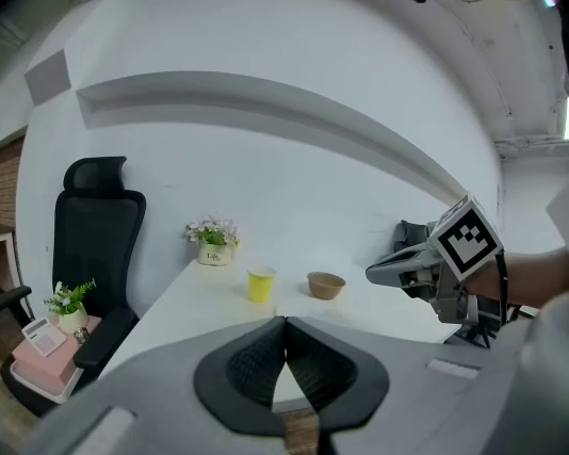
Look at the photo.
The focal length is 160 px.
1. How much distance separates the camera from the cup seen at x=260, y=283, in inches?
About 13.6in from the camera.
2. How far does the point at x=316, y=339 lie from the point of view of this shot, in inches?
The camera is 2.8in from the point at x=316, y=339.
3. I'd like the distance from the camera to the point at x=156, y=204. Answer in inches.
About 22.7in from the camera.
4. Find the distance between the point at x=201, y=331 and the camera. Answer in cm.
22.6cm or so.
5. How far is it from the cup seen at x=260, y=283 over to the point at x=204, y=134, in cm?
It comes to 64.9cm.
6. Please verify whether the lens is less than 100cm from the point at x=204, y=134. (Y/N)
Y
